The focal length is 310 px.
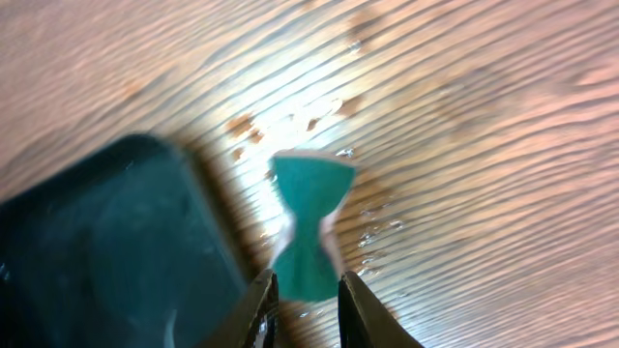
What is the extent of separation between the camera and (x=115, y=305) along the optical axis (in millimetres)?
231

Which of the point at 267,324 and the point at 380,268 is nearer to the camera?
the point at 267,324

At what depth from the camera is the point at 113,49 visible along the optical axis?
0.22 metres

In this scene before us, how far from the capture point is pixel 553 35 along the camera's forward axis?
0.647ft

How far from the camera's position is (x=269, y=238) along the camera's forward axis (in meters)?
0.22

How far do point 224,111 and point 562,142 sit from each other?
0.22 m

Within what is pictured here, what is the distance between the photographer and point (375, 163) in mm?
212

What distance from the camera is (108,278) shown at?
229 millimetres

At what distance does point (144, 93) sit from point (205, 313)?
0.16m

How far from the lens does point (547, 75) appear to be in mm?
199

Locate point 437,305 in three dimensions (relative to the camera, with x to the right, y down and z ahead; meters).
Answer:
(0.091, 0.093, 0.217)

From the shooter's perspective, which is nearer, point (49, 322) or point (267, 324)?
point (267, 324)

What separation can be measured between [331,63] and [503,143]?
4.92 inches

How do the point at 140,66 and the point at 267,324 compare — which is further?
the point at 140,66

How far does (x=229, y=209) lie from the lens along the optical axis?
22.2 centimetres

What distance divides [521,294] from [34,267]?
1.151ft

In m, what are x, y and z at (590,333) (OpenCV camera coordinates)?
(0.192, 0.109, 0.211)

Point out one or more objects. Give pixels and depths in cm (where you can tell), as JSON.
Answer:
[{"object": "black tray", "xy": [106, 241], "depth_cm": 22.7}, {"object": "sponge", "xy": [309, 227]}]
